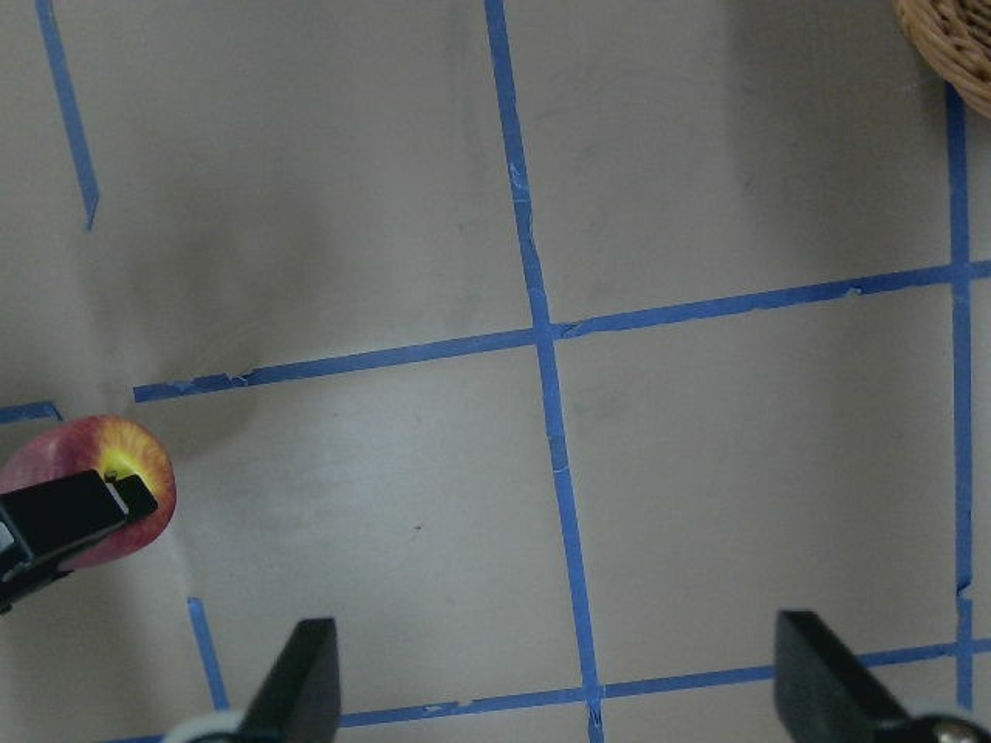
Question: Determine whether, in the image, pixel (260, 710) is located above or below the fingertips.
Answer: Below

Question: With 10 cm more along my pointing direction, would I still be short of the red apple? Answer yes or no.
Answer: Yes

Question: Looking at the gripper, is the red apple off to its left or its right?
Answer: left

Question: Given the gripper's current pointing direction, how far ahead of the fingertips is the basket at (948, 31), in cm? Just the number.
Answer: 17.0

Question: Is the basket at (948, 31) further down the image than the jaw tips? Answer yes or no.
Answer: No

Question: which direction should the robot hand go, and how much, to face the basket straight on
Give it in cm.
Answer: right 18.5, then up 19.3

